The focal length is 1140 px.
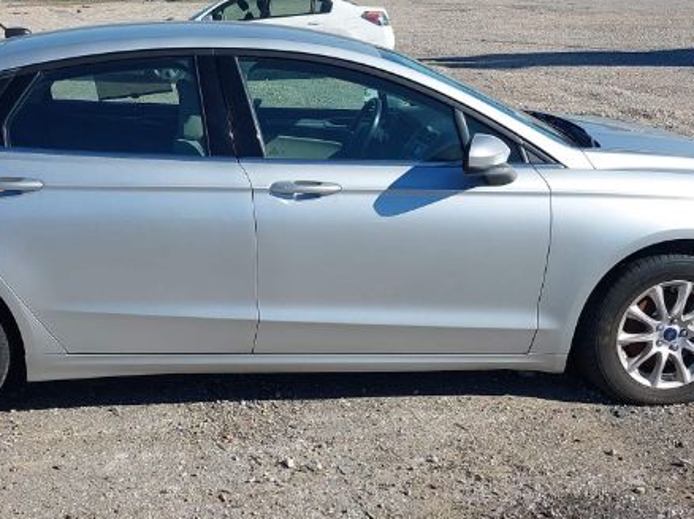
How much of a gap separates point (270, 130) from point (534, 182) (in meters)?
1.14

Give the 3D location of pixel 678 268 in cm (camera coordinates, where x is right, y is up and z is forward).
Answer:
(142, -4, 506)

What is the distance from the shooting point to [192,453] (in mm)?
4658

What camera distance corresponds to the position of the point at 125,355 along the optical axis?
190 inches

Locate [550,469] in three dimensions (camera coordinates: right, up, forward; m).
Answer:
(0.80, -0.83, 4.63)

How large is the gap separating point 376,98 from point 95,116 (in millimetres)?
1208

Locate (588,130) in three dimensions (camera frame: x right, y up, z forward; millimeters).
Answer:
(1188, 639, 5786)

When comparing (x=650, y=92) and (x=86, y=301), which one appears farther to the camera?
(x=650, y=92)

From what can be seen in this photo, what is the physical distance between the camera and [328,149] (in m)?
4.92

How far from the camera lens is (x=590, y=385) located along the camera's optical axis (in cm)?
541

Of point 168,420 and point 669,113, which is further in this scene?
point 669,113

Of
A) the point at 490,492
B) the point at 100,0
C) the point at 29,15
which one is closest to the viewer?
the point at 490,492

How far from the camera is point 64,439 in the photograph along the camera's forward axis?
4.76 metres

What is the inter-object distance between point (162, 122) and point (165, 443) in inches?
53.7

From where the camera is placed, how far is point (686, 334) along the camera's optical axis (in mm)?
5163

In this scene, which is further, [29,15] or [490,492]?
[29,15]

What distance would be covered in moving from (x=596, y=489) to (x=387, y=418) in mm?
989

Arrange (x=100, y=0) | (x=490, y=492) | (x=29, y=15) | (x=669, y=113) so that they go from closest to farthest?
(x=490, y=492) → (x=669, y=113) → (x=29, y=15) → (x=100, y=0)

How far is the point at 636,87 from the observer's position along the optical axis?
54.4 feet

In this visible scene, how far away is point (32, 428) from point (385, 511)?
1.64 m

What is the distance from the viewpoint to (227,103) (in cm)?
486

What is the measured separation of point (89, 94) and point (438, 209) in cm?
156

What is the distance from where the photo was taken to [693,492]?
4.47 m
